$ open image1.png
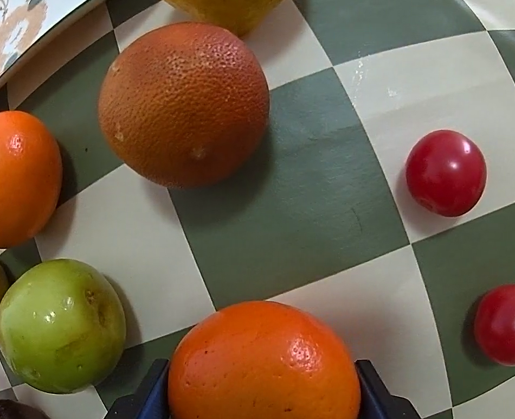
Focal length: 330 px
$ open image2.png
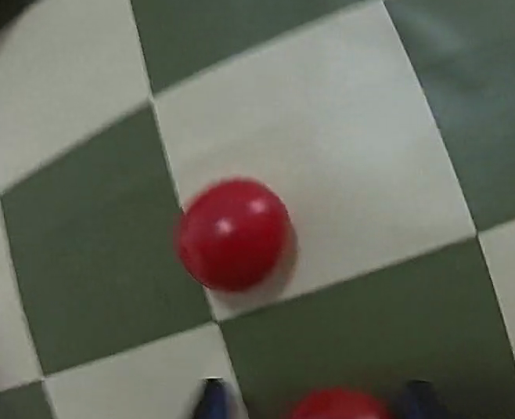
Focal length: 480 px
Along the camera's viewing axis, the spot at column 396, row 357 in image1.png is 0.102 m out.
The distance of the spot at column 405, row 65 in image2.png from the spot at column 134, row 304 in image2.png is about 0.114 m.
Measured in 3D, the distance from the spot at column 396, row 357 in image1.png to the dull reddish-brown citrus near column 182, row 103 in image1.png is 0.106 m.
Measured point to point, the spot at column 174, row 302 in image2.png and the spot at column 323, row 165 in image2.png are 0.063 m apart.
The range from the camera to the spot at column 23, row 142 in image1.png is 0.099 m.
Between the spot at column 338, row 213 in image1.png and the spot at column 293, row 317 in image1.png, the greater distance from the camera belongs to the spot at column 338, row 213 in image1.png.
